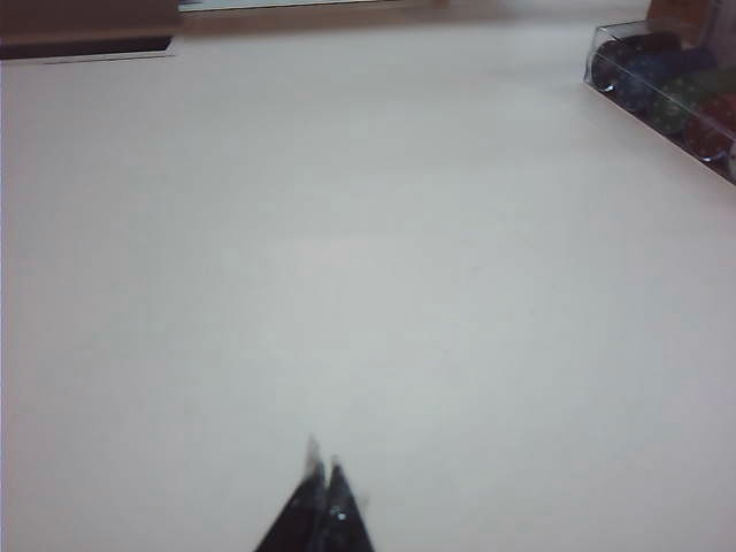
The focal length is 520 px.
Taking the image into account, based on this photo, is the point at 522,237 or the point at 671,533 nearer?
the point at 671,533

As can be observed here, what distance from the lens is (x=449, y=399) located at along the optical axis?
23.0 centimetres

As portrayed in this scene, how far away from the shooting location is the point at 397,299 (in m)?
0.276

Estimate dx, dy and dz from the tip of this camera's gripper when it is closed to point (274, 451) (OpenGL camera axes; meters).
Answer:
(-0.032, -0.035, -0.118)

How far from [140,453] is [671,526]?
0.204m

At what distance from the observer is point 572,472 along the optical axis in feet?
0.670

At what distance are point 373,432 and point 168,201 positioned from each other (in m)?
0.222

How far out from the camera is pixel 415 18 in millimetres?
623

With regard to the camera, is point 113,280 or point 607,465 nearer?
point 607,465

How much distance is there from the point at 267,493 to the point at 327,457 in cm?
2.6

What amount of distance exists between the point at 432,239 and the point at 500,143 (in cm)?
13.2

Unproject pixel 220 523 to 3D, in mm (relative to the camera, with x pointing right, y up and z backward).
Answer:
(-56, -91, -192)

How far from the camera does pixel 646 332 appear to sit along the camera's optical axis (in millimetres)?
256

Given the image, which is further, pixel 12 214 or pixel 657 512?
pixel 12 214

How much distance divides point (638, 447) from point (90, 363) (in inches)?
9.66

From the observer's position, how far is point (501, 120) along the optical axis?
426mm

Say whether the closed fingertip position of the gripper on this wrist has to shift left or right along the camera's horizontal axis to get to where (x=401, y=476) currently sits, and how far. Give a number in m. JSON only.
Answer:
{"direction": "right", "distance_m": 0.020}

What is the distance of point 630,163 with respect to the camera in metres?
0.371

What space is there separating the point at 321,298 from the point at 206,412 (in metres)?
0.082

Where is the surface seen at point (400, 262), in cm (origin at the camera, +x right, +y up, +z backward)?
(1.5, 0.7, -29.8)

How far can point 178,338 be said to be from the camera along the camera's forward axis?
25.9 centimetres

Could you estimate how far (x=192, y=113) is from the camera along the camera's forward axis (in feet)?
1.479

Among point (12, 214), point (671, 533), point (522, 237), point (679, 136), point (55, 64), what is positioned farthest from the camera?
point (55, 64)

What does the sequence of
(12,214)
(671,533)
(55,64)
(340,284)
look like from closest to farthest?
(671,533)
(340,284)
(12,214)
(55,64)

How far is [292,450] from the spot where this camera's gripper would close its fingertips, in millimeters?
125

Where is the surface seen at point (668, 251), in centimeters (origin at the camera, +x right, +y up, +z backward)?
(16.8, 1.3, -30.1)

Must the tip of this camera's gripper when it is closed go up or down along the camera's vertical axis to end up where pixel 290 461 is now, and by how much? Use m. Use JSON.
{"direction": "down", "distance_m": 0.038}
